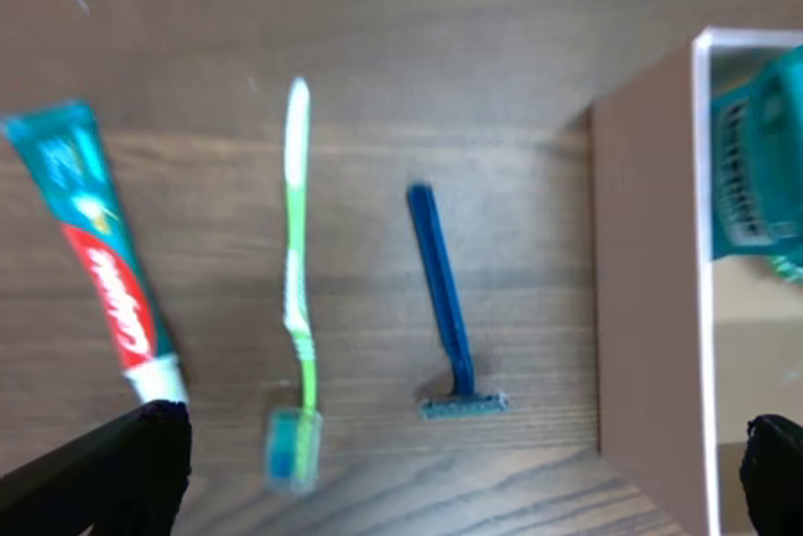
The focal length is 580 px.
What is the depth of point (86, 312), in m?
0.26
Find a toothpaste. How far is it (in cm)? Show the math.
Position in the image: (54, 138)
Edge pixels: (41, 111), (188, 399)
Apparent size = √((188 - 41)² + (399 - 111)²) = 323 px
Actual size ≈ 14.5 cm
Depth = focal length · actual size / apparent size = 580 · 14.5 / 323 = 26.0 cm
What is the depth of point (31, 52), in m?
0.26
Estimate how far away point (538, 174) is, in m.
0.30
